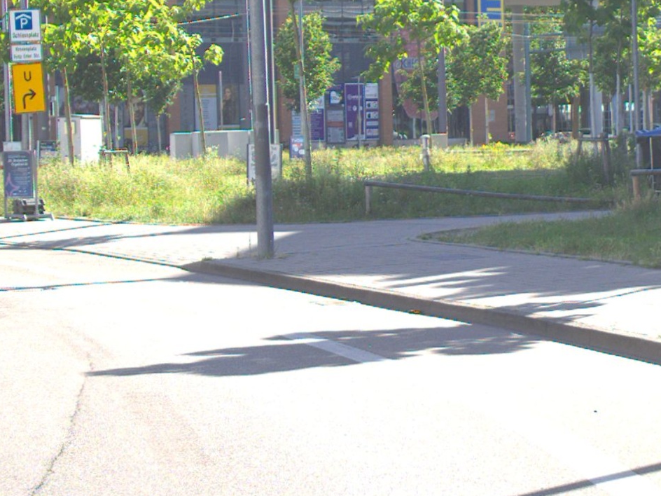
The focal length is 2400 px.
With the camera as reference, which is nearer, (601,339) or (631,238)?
(601,339)

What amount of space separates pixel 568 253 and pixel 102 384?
37.5 feet

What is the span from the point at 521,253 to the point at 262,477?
15612mm

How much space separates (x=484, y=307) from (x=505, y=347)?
314cm

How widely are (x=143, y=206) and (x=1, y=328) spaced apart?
23355 millimetres

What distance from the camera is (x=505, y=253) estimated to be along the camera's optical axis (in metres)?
26.3

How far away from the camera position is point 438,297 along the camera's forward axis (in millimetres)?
21561

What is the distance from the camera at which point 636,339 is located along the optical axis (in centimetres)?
1672

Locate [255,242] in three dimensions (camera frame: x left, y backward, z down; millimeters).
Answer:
(989, -31785, -66)

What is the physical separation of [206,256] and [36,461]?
1902cm

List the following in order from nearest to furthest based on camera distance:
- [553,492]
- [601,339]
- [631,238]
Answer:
1. [553,492]
2. [601,339]
3. [631,238]

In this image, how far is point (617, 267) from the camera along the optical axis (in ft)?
77.2

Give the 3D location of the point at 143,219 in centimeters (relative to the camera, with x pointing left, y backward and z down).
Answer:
(311, -4005, -47)

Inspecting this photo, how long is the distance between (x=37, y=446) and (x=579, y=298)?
9009mm

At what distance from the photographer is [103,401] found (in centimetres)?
1402

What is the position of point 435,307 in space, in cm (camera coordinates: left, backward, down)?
(-92, -2094, 52)

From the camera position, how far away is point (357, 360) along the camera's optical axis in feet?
54.0

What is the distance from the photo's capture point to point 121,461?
1138cm

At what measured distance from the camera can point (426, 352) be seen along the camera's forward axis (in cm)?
1689

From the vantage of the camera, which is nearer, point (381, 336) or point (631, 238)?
point (381, 336)

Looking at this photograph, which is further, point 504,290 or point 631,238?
point 631,238

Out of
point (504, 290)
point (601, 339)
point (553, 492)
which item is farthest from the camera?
point (504, 290)

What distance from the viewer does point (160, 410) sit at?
530 inches
